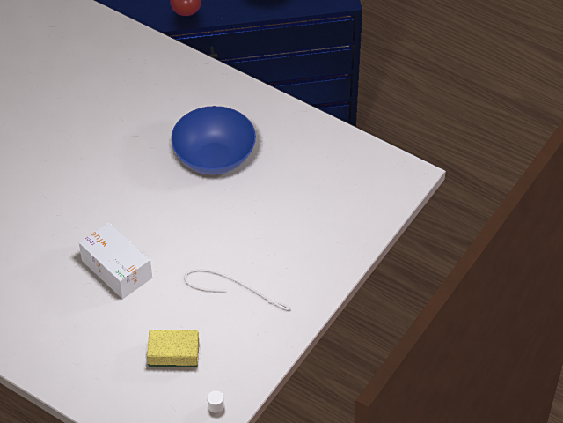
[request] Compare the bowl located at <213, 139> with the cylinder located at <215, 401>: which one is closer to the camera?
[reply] cylinder
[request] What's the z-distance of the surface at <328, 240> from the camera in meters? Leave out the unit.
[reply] 2.90
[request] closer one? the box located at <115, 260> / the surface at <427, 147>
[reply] box located at <115, 260>
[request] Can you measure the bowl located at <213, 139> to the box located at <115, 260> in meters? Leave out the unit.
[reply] 0.39
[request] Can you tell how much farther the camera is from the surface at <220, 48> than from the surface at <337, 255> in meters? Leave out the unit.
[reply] 0.87
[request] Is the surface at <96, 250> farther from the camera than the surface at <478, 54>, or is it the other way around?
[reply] surface at <478, 54>
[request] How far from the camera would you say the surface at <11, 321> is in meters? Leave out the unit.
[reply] 2.78
